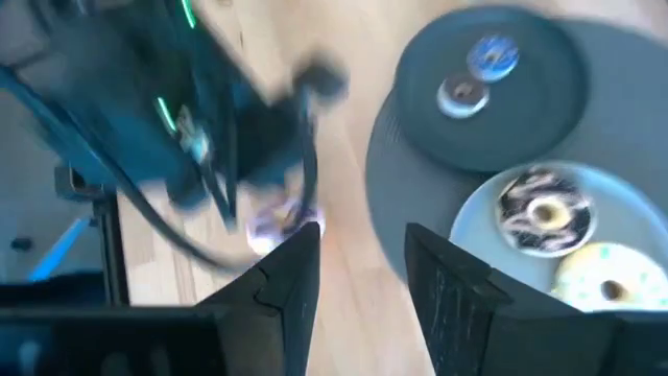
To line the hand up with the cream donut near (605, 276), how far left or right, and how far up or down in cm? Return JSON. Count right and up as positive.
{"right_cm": 22.8, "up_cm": -11.8}

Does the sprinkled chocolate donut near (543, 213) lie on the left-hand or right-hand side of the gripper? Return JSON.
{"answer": "right"}

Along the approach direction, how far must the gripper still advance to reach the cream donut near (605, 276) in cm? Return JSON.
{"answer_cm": 15.1}

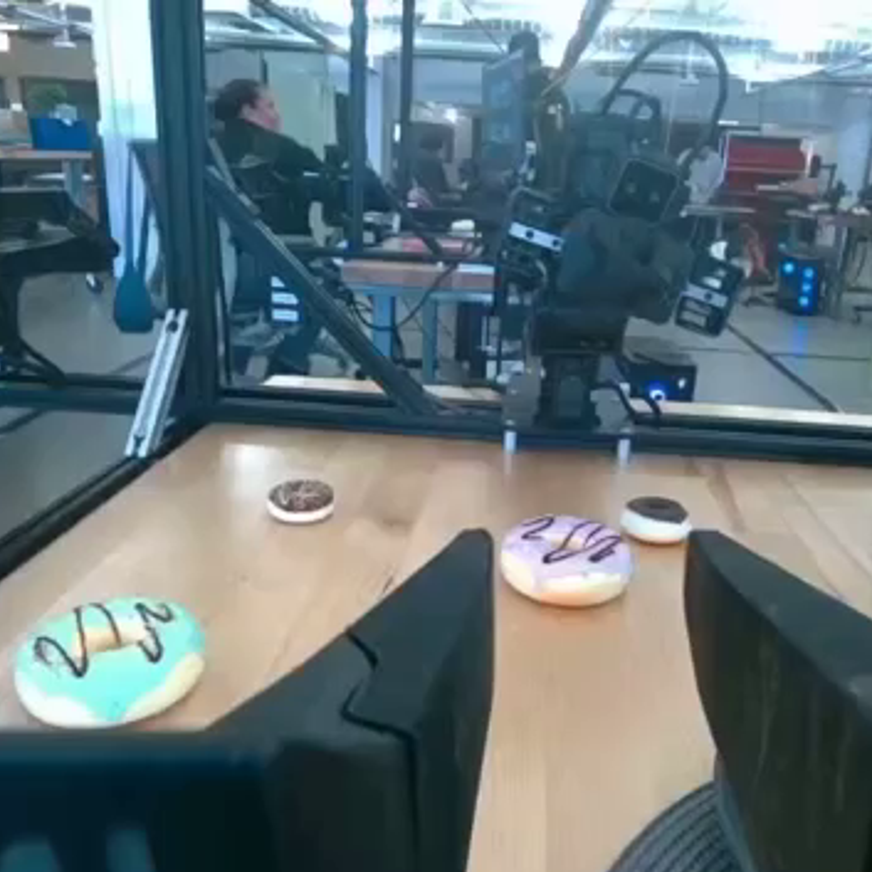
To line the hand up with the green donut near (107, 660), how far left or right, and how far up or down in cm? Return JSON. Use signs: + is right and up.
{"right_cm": -18.8, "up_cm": -16.1}

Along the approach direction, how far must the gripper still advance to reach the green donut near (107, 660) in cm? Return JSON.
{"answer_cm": 20.6}

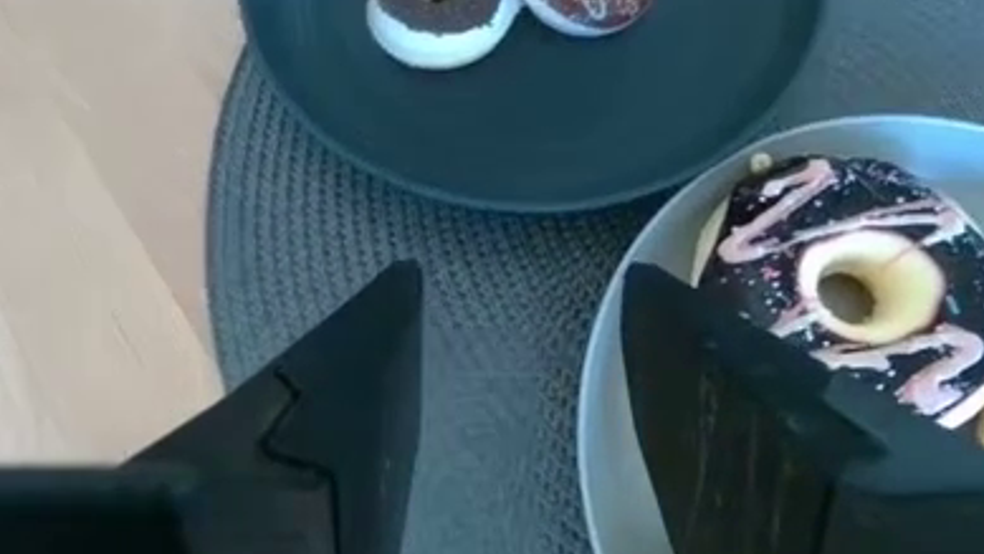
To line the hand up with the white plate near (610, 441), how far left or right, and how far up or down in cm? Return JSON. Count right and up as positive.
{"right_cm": 3.1, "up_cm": -8.4}

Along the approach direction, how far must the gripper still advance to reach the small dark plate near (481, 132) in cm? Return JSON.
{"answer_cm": 15.9}

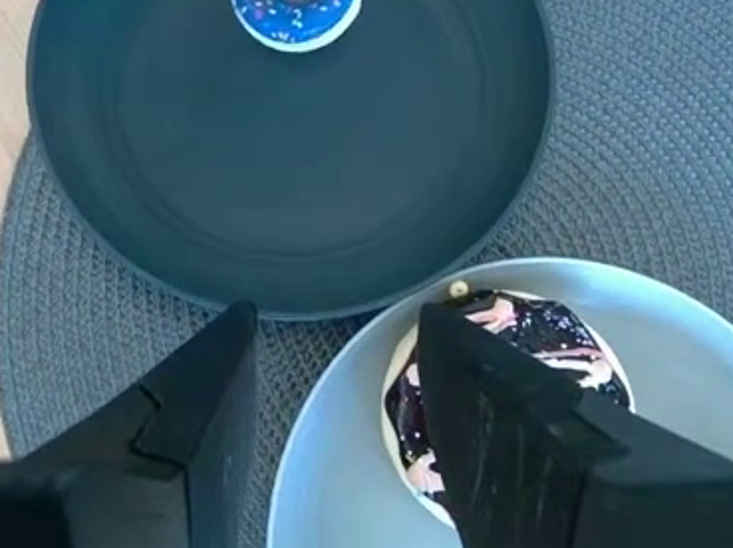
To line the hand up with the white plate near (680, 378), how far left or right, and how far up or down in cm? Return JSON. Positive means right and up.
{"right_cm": 13.6, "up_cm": -7.2}

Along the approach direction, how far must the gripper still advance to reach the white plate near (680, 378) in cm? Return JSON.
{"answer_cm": 10.5}

